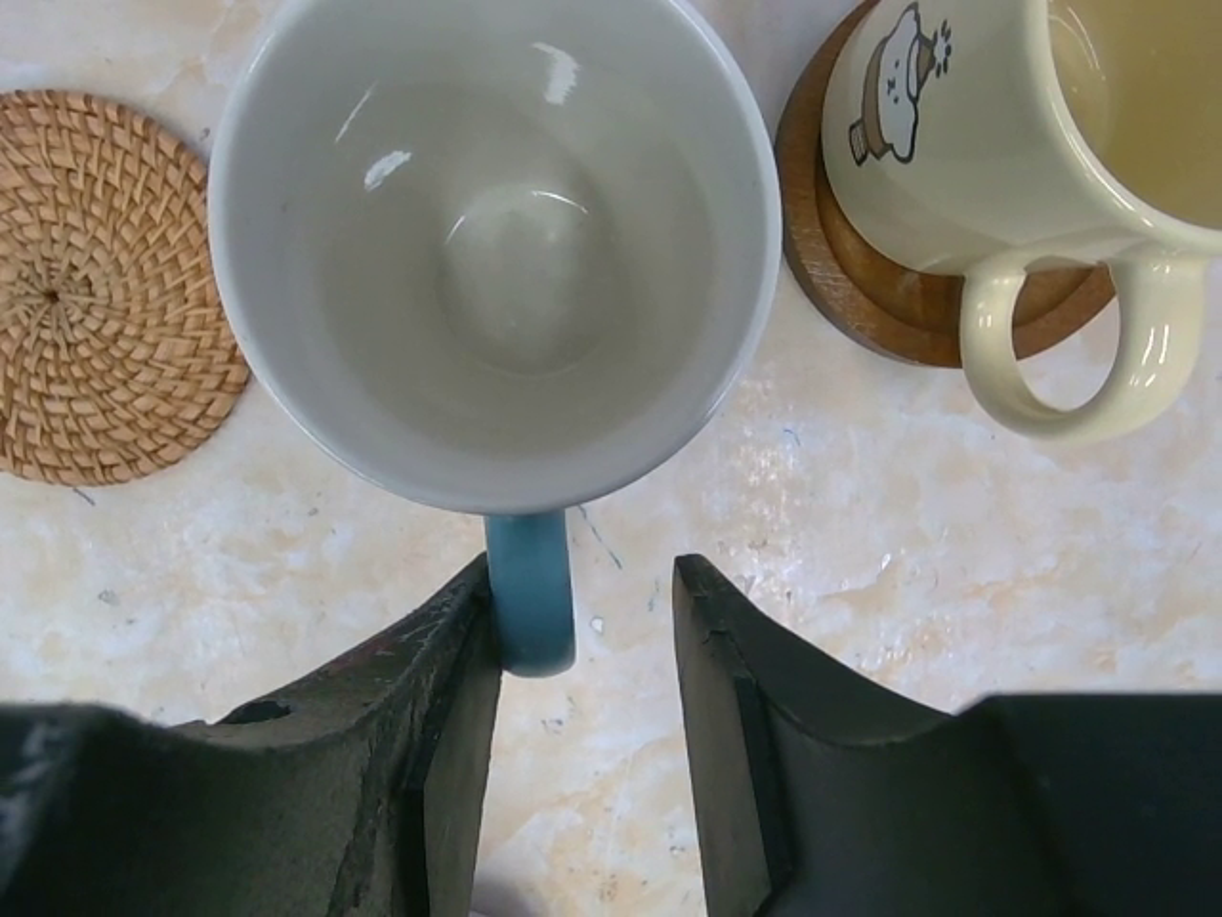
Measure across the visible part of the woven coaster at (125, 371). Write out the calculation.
Physical size ≈ 10.1 cm
Edges: (124, 107), (124, 480)
Apparent size = 480 − 107 = 373 px
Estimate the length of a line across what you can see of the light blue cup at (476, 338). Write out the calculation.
Physical size ≈ 7.4 cm
Edges: (239, 338), (758, 338)
Apparent size = 758 − 239 = 519 px
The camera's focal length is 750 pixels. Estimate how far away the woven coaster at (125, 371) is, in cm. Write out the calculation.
Depth = focal length × physical size / apparent size = 750 × 10.1 / 373 = 20.3 cm
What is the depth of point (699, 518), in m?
0.228
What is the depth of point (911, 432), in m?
0.227
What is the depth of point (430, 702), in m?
0.084
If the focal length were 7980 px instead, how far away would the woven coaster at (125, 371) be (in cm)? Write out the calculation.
Depth = focal length × physical size / apparent size = 7980 × 10.1 / 373 = 216.1 cm
